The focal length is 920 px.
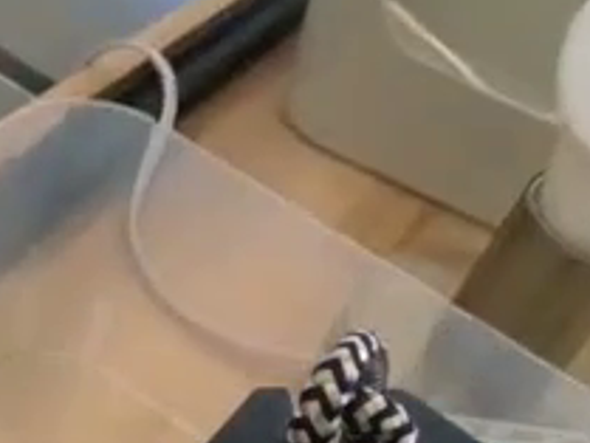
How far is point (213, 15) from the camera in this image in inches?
15.32

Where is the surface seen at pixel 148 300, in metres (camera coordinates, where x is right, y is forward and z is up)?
(-0.046, 0.284, -0.025)

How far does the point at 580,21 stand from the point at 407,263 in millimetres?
133

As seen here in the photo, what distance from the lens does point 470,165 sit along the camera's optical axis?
357 millimetres

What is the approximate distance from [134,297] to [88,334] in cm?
2.2

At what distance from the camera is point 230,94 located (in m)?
0.380

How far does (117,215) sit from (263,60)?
0.130 metres

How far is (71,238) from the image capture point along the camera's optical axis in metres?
0.292

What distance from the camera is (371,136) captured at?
35.9 centimetres

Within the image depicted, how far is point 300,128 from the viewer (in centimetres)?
37.3

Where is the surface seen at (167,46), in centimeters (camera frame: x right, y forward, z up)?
(-5.0, 36.2, 6.8)

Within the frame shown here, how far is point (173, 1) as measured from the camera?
6.571 feet

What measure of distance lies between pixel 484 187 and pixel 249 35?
4.54 inches

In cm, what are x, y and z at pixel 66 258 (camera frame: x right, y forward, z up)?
(-7.2, 28.6, -1.2)

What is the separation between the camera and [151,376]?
263mm

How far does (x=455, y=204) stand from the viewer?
0.367 metres
